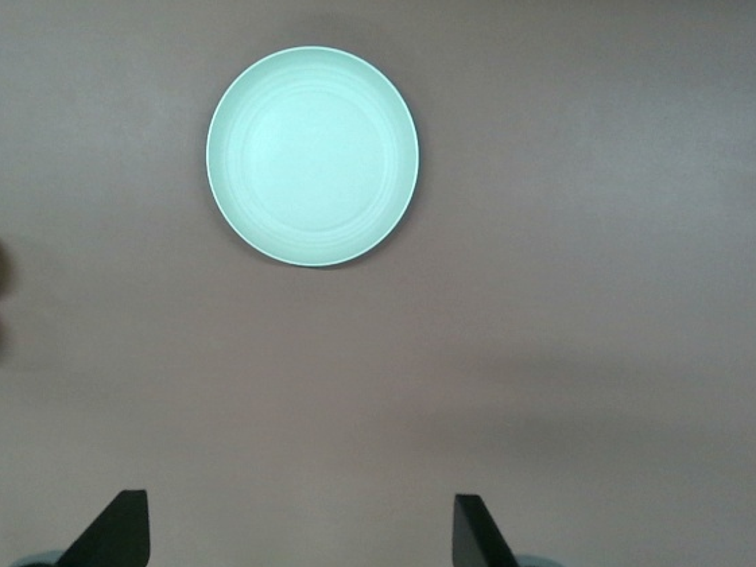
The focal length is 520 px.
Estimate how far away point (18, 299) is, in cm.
62.0
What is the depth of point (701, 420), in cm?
61.9
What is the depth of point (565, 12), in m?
0.539
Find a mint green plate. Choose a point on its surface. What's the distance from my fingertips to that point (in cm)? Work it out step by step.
Where the fingertips would meet: pixel (305, 504), depth ≈ 16.4 cm
Mint green plate: pixel (311, 154), depth ≈ 57.0 cm
Forward = object depth - fingertip depth = 57.0 - 16.4 = 40.6 cm
Right of the fingertips ≈ -2.0 cm
Down from the fingertips ≈ -23.5 cm
Total distance = √(forward² + right² + down²) = √(40.6² + (-2.0)² + (-23.5)²) = 47.0 cm
